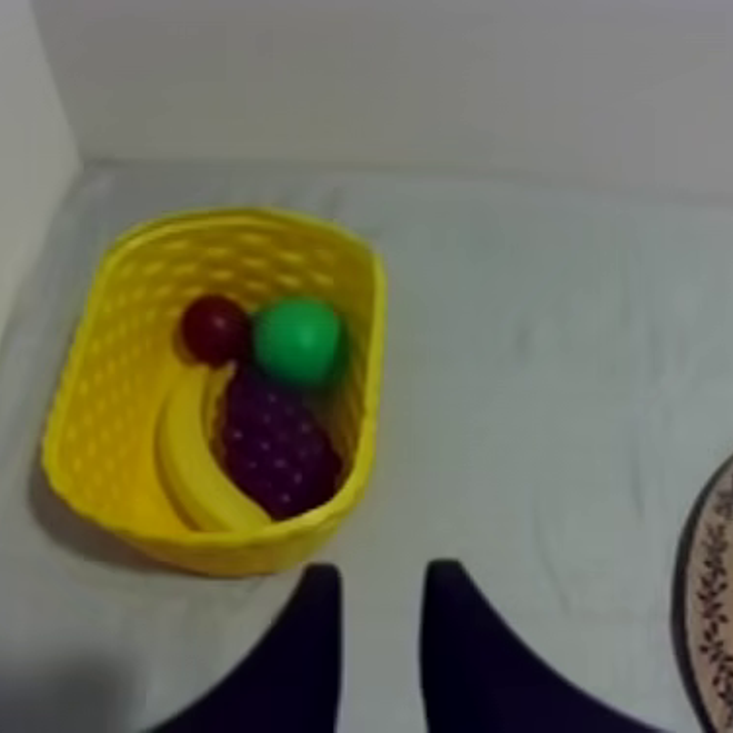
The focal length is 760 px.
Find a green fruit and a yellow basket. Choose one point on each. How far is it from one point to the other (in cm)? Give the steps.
Green fruit: at (299, 324), depth ≈ 49.4 cm
Yellow basket: at (258, 256), depth ≈ 51.4 cm
Gap across the image ≈ 5.7 cm
Depth gap = 51.4 - 49.4 = 2.0 cm
Distance = √(gap across the image² + depth gap²) = √(5.7² + 2.0²) = 6.0 cm
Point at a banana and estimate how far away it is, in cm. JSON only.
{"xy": [211, 500], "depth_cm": 46.4}
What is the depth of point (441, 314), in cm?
58.7
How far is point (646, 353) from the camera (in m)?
0.563
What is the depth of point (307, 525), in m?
0.383
